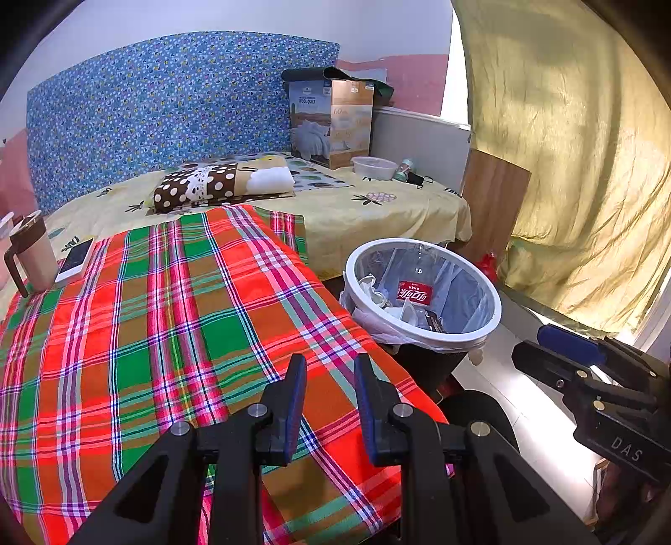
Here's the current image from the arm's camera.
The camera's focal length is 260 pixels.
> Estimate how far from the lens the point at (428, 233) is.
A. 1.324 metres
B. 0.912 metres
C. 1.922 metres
B. 0.912 metres
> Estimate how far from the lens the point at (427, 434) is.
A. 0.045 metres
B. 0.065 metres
B. 0.065 metres
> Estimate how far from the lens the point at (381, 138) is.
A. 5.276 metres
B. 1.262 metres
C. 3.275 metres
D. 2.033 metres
B. 1.262 metres
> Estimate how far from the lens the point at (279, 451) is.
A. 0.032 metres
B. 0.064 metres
B. 0.064 metres
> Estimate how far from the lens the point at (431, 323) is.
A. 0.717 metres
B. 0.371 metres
B. 0.371 metres
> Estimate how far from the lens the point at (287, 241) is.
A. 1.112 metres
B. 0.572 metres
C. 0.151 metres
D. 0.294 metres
B. 0.572 metres
